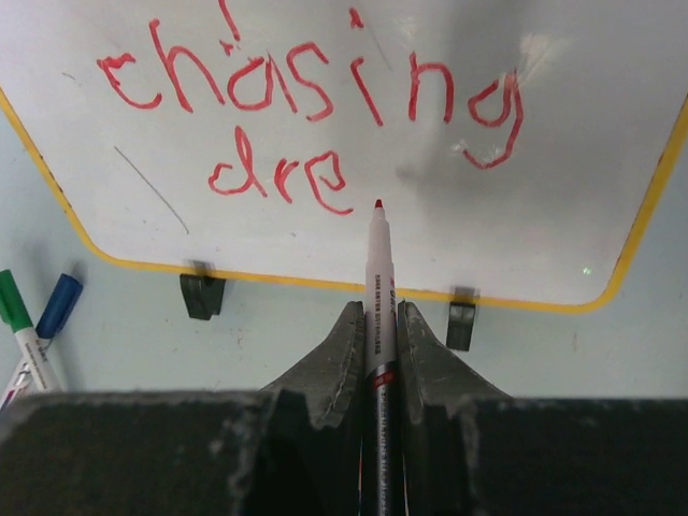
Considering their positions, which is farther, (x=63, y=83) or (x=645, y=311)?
(x=645, y=311)

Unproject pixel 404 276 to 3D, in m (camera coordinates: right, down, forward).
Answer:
(0.034, 0.010, 0.252)

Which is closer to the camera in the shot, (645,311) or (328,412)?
(328,412)

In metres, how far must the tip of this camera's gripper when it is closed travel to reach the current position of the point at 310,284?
0.13

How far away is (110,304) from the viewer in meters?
0.32

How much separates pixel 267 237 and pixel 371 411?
0.17 metres

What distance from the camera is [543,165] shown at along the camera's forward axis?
19.1cm

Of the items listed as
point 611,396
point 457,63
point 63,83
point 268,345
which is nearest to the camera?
point 457,63

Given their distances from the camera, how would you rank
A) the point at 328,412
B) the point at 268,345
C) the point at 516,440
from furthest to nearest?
1. the point at 268,345
2. the point at 328,412
3. the point at 516,440

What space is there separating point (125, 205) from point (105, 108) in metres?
0.06

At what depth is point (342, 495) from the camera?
0.229 ft

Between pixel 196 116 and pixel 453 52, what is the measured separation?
0.381 ft

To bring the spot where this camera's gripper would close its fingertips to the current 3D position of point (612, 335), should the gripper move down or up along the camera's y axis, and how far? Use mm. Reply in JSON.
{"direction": "down", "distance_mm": 26}

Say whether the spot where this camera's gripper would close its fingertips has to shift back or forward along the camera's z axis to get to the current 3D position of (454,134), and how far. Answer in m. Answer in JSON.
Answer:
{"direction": "forward", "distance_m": 0.043}

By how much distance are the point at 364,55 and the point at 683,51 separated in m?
0.11

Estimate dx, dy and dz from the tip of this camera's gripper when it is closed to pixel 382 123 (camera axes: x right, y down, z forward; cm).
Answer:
(0.3, -7.5, 4.7)

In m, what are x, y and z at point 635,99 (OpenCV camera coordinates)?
(0.110, -0.060, 0.165)

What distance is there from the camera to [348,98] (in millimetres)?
192

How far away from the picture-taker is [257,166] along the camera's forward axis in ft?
0.74

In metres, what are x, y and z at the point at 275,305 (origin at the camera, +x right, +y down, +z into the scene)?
(-0.041, 0.030, 0.291)

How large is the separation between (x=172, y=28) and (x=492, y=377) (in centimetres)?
23.0

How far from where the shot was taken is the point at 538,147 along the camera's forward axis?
0.612 ft

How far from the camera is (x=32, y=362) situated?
0.981ft

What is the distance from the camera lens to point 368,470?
9.4 cm

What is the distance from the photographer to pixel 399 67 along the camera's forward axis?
0.586ft

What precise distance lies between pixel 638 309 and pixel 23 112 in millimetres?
332

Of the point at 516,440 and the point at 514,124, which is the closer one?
the point at 516,440
